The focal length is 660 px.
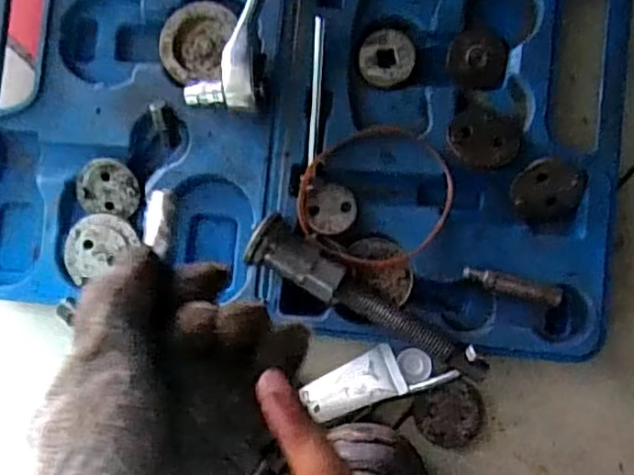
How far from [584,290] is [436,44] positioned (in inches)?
6.55

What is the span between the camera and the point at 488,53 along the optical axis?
386mm

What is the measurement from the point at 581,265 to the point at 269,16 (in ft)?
0.774

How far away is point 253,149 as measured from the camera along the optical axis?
40.2cm

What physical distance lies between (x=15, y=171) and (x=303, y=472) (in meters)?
0.298

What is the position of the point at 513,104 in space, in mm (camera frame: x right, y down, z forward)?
(116, -79, 386)

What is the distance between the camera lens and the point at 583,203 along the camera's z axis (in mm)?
371

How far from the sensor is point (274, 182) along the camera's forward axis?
1.300 ft

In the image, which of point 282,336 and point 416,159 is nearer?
point 282,336

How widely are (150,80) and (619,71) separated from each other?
0.278 m

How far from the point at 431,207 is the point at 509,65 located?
0.096 metres

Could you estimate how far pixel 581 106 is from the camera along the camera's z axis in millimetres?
394

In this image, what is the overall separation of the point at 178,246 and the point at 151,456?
0.671ft

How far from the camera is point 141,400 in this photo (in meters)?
0.236

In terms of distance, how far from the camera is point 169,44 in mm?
410

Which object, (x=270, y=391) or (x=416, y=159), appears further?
(x=416, y=159)

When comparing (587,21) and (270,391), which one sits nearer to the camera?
(270,391)

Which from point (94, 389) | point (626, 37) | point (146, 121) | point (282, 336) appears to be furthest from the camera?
point (146, 121)

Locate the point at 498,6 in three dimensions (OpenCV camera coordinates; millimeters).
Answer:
(107, -136, 384)

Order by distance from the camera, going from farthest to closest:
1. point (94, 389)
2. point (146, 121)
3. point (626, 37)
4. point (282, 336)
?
point (146, 121), point (626, 37), point (282, 336), point (94, 389)

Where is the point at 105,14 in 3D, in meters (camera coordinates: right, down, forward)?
(-0.134, -0.142, 0.424)

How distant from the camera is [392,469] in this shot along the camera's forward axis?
1.172ft

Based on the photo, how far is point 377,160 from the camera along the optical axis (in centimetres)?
38.6
